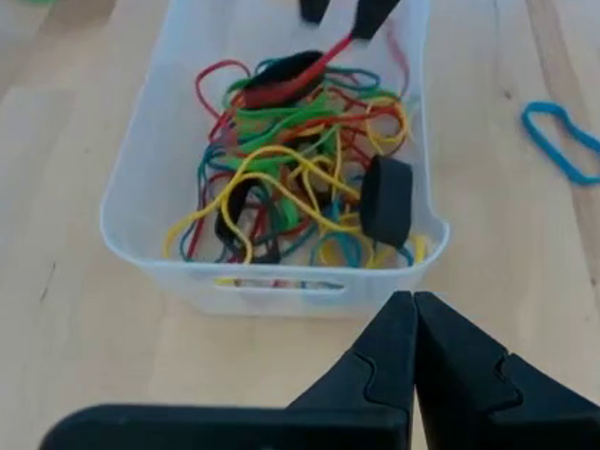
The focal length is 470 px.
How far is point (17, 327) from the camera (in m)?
0.238
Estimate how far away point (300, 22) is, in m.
0.360
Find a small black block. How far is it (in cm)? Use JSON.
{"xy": [384, 201], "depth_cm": 24.1}
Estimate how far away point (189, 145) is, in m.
0.298
